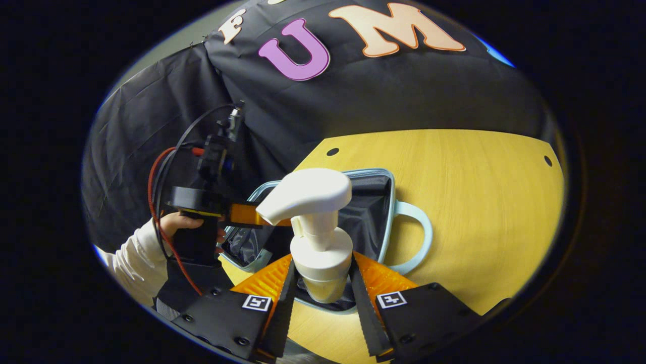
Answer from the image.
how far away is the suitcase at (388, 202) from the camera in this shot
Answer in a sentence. Seen from the camera, the suitcase at (388, 202) lies at a depth of 0.282m.
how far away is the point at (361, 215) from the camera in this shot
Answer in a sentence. Seen from the camera, the point at (361, 215) lies at a depth of 0.340m.
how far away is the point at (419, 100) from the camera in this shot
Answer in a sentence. Seen from the camera, the point at (419, 100) lies at a depth of 0.386m.
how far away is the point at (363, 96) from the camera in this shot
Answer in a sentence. Seen from the camera, the point at (363, 96) lies at a depth of 0.485m.
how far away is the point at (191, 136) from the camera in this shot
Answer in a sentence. Seen from the camera, the point at (191, 136) lies at a depth of 0.614m.
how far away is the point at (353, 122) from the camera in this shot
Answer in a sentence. Seen from the camera, the point at (353, 122) lies at a depth of 0.607m.
